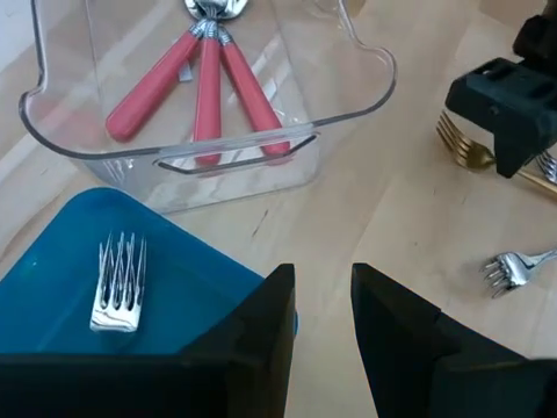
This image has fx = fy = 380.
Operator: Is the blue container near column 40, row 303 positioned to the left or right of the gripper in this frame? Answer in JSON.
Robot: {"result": "left"}
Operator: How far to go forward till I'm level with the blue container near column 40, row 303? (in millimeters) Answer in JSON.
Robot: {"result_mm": 69}
